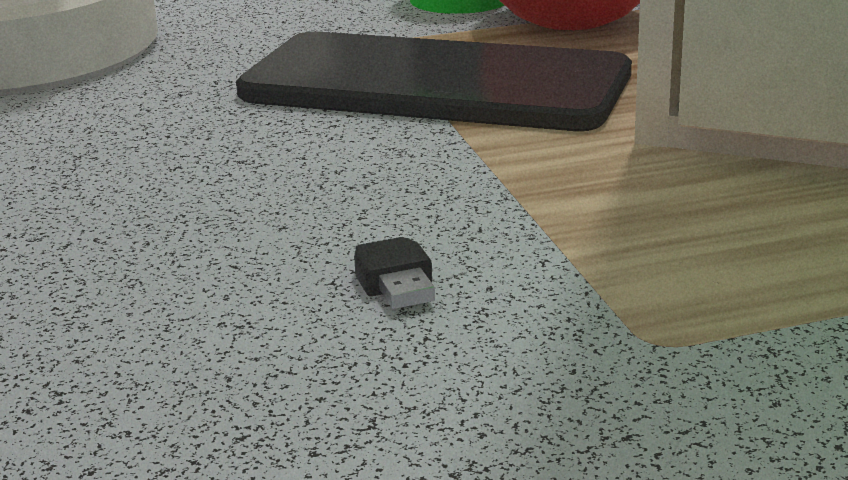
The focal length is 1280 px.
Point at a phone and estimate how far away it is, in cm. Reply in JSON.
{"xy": [441, 80], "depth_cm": 47.8}
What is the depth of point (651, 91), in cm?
42.8
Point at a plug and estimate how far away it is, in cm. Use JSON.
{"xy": [395, 271], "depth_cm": 34.7}
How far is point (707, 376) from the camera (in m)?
0.307
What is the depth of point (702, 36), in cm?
40.1
